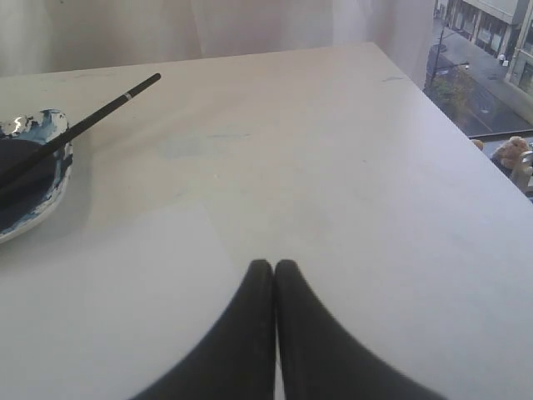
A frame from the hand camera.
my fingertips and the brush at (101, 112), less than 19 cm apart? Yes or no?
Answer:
No
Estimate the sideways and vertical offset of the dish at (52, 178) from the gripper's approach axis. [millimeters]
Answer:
Go 197 mm to the left and 58 mm down.
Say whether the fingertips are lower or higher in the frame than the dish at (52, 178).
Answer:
In the frame, the fingertips appear lower than the dish at (52, 178).
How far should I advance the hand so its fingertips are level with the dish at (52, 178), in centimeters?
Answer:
Still 26.3 cm.
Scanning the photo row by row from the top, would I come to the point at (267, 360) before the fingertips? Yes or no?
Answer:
No.
